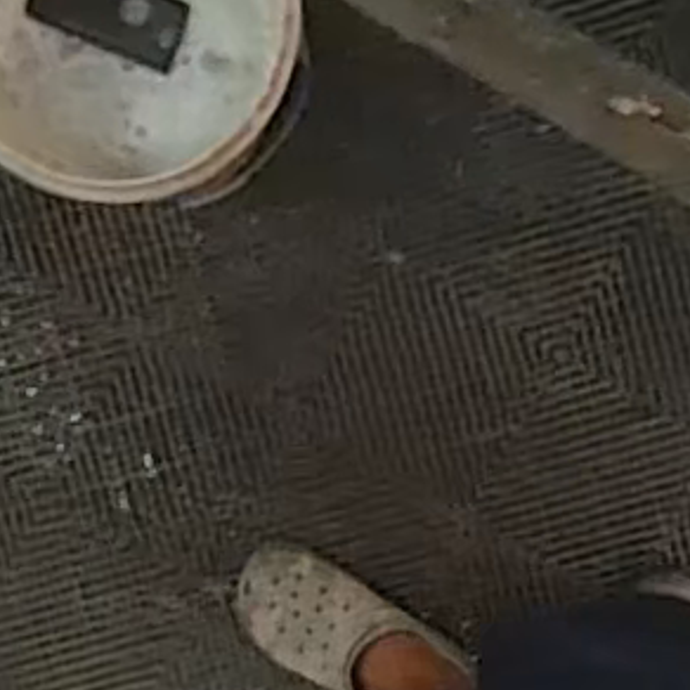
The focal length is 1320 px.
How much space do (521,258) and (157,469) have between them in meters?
0.45

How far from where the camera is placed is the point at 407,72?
1.39 meters

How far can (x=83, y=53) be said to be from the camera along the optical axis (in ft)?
4.14

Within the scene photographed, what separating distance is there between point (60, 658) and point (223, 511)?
24.3 centimetres

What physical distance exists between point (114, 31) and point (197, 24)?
0.08 m

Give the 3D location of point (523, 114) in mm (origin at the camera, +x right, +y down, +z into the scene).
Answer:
(183, -235, 1402)

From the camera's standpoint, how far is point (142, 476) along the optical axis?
1426mm

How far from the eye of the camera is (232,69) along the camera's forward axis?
1281 mm

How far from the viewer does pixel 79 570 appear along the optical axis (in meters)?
1.42

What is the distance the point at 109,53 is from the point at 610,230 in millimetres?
543

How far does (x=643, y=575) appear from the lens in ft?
4.70

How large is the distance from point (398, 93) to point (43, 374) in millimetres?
476

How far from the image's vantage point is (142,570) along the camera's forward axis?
4.702 feet

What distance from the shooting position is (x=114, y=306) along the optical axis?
4.632ft

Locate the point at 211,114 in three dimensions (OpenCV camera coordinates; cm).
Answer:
(-12.8, -21.7, 128.5)

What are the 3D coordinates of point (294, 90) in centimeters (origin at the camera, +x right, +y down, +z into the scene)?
(-4.4, -21.5, 116.1)

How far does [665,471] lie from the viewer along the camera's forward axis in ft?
4.72

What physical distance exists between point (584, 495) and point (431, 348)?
0.765 feet
